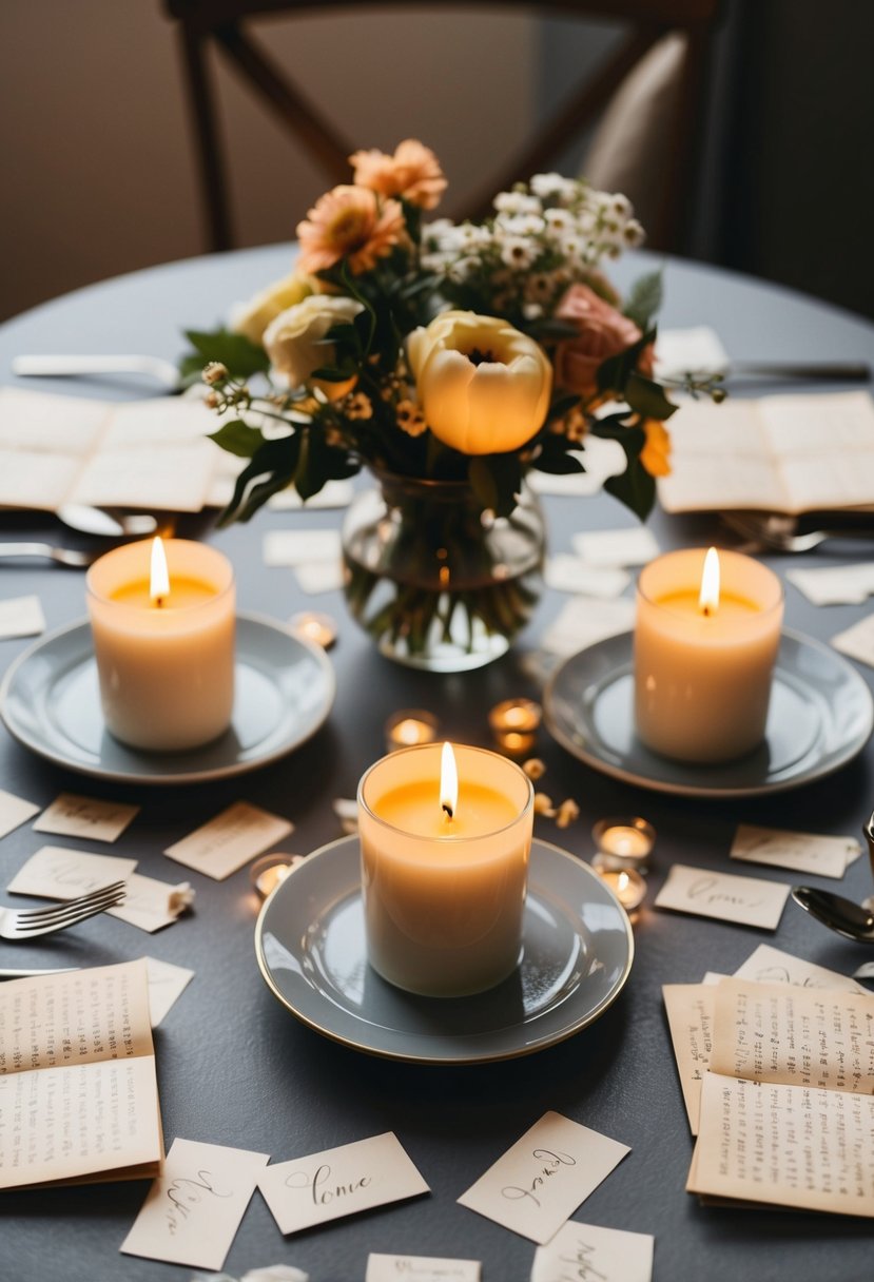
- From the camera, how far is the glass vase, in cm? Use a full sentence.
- Along the camera's viewing axis, the glass vase is 117.7 centimeters out.
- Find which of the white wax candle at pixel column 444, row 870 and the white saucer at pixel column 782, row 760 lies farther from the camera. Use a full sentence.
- Of the white wax candle at pixel column 444, row 870 and the white saucer at pixel column 782, row 760, the one sitting further away is the white saucer.
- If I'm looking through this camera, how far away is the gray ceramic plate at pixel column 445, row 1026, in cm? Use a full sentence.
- The scene depth at the gray ceramic plate at pixel column 445, row 1026 is 94.0 centimeters.
